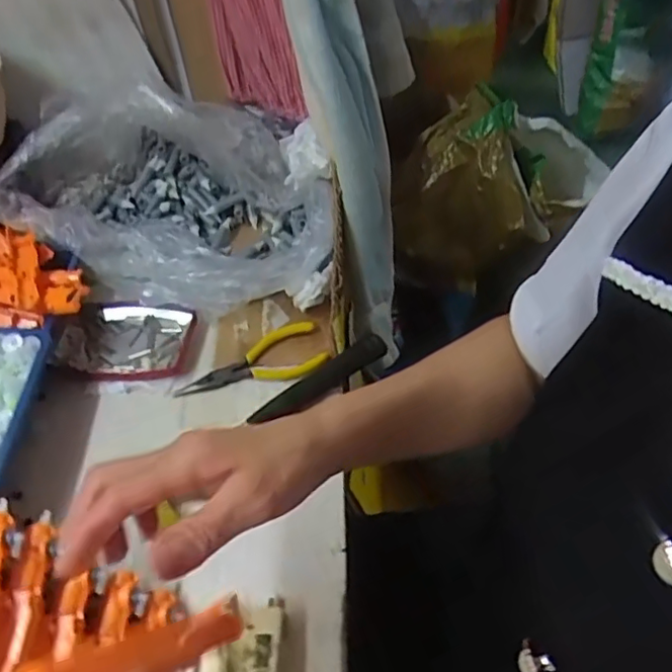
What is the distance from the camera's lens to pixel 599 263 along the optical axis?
0.28 m

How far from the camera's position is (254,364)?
20.53 inches

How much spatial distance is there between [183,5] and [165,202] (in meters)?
0.22

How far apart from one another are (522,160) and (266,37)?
53.1 centimetres

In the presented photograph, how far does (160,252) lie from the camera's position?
1.789 feet

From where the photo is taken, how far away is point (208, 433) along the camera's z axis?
0.981ft

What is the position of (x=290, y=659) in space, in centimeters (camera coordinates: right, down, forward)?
(-2.7, 19.7, 37.8)

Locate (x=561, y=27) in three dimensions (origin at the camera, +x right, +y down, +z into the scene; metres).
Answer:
(0.669, -0.916, 1.846)

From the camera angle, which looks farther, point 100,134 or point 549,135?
point 549,135

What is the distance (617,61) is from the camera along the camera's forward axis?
168.6 cm

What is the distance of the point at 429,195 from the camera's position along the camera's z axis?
96.3cm

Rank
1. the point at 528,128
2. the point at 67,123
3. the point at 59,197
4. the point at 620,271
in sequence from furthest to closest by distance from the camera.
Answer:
1. the point at 528,128
2. the point at 59,197
3. the point at 67,123
4. the point at 620,271

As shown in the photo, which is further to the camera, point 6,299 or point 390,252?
point 390,252

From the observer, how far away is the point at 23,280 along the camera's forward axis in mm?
521

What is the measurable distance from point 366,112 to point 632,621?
49.7 centimetres

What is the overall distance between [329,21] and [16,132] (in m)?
0.39

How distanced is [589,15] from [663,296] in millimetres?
1876

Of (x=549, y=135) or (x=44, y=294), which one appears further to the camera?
(x=549, y=135)

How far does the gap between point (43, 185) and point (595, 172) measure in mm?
835

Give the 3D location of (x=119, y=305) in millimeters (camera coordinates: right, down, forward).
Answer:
(-198, -28, 570)

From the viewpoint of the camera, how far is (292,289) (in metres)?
0.55

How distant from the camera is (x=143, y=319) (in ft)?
1.85

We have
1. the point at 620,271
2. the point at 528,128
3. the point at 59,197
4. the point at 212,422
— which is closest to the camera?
the point at 620,271
